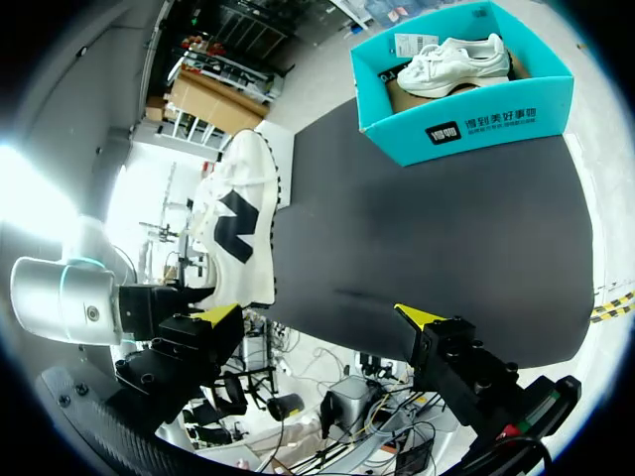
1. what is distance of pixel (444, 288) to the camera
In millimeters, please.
322 millimeters
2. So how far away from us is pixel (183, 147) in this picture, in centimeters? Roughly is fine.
393 centimeters
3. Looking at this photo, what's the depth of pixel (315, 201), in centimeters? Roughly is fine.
61 centimeters
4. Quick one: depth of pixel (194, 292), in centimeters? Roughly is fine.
24 centimeters
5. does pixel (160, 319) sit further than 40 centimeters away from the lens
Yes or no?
no
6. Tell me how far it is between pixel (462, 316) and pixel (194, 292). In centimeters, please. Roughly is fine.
43 centimeters
